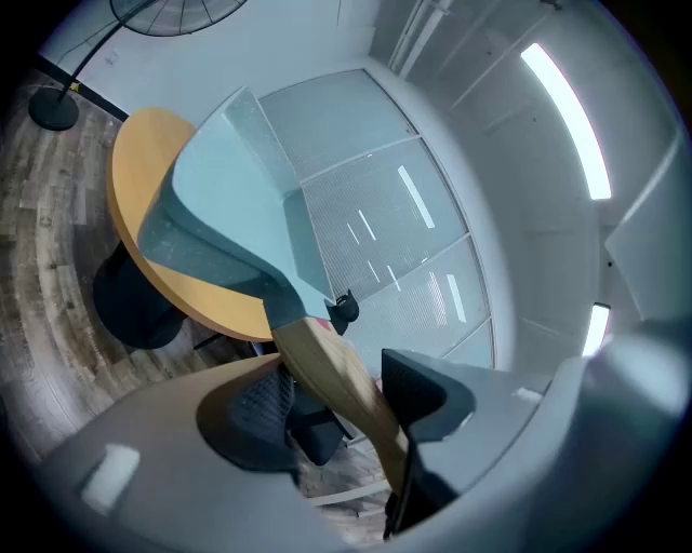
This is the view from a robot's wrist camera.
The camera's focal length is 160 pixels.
depth of pixel 386,154
Reply in plain English.
Answer: It's roughly 1.21 metres from the lens.
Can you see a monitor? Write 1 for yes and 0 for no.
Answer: 0
From this vantage point, how far off is the handle? Reply in plain English.
Answer: The camera is 0.07 metres from the handle.
